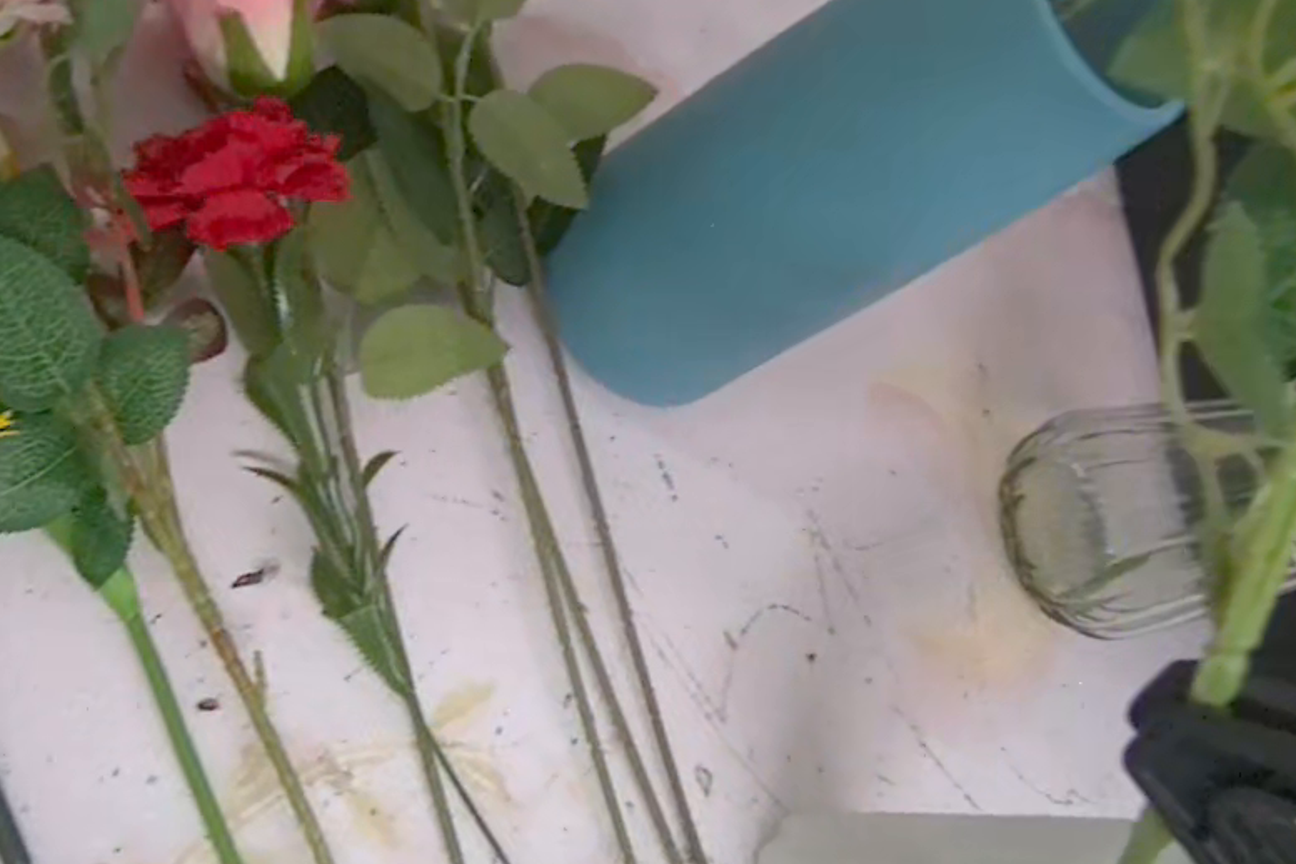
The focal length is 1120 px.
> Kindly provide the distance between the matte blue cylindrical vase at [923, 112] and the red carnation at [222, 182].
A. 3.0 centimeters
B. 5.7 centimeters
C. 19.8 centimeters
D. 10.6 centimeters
C
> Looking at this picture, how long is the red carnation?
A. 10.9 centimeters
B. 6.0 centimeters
B
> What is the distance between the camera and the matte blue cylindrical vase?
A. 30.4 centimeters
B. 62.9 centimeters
A
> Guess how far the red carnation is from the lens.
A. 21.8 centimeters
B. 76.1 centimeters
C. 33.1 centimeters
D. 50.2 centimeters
C
